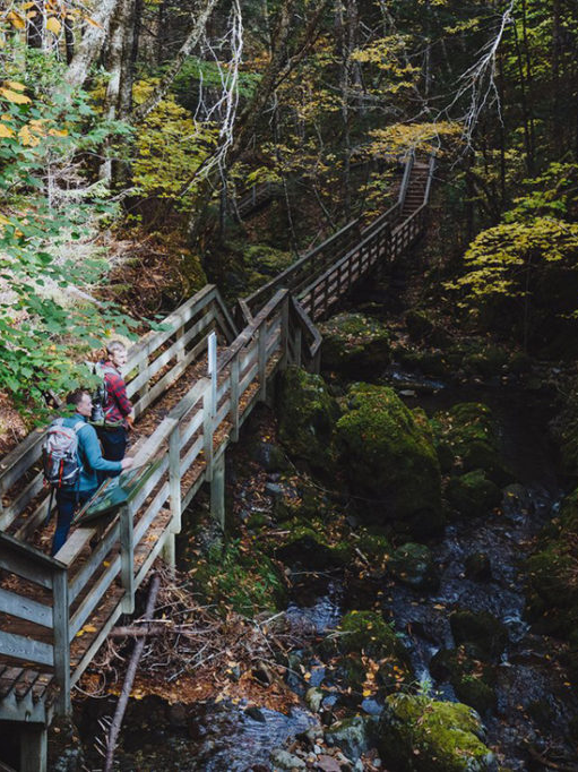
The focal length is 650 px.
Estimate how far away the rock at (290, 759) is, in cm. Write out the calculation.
Edge pixels: (270, 762), (305, 762)
Physical size ≈ 31.3 cm
Size in the image = 305 - 270 = 35 px
Distance = focal length * physical size / size in the image = 650 * 31.3 / 35 = 581.3 cm
